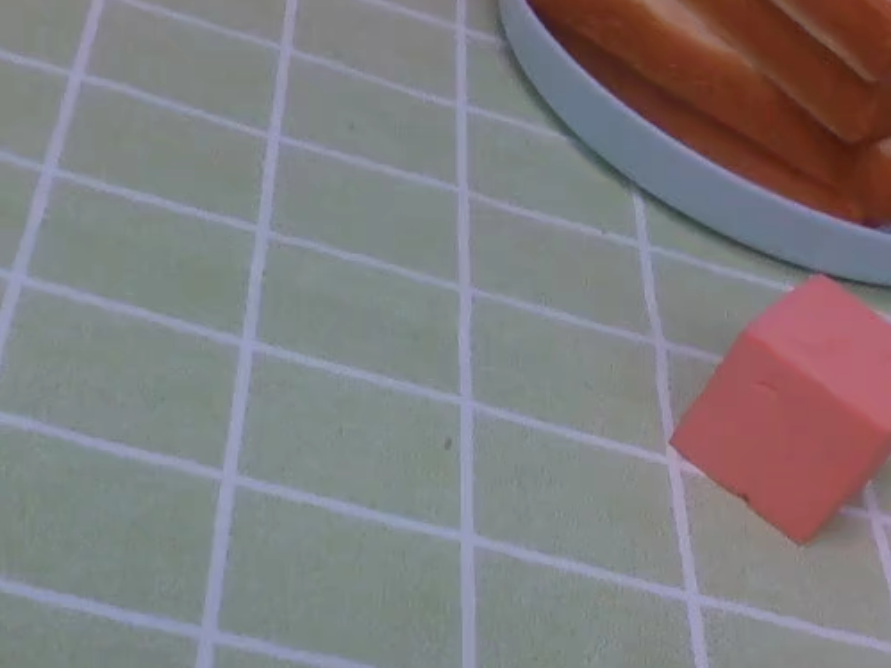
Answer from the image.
(1) The salmon cube — depth? Tell me briefly.
Solution: Its depth is about 0.334 m.
(2) The salmon cube width? Tell me briefly.
Solution: About 0.039 m, judging by the image.
